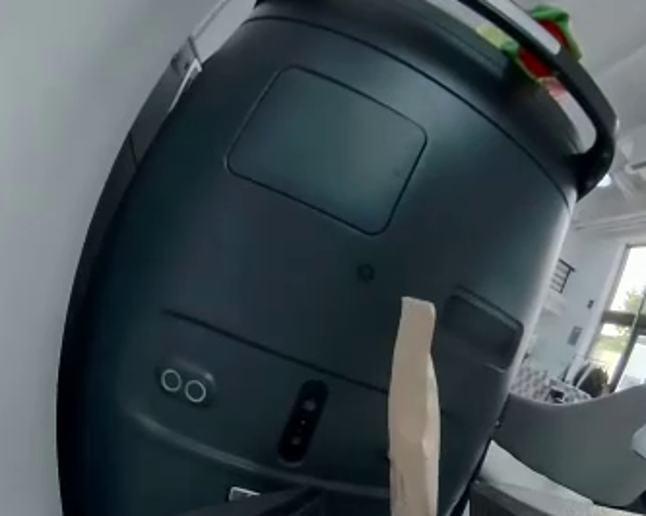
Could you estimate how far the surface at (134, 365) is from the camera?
~10.2 inches

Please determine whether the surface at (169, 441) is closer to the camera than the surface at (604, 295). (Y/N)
Y

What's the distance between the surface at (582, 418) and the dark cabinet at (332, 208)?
~20.8 inches

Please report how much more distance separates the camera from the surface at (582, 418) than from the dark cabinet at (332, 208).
~1.8 inches

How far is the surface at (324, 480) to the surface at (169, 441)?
~6.4 inches

